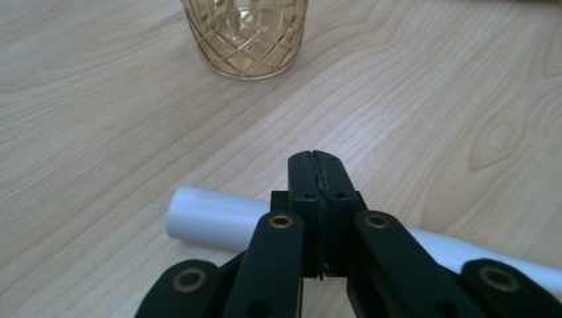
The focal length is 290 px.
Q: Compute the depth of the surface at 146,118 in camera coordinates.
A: It's about 6.8 inches away.
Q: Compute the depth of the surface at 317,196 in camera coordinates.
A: It's about 3.1 inches away.
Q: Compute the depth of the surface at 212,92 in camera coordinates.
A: It's about 7.2 inches away.
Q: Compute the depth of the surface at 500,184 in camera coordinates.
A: It's about 6.3 inches away.
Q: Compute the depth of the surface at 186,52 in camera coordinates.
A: It's about 7.7 inches away.
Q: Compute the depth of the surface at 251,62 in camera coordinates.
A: It's about 6.8 inches away.
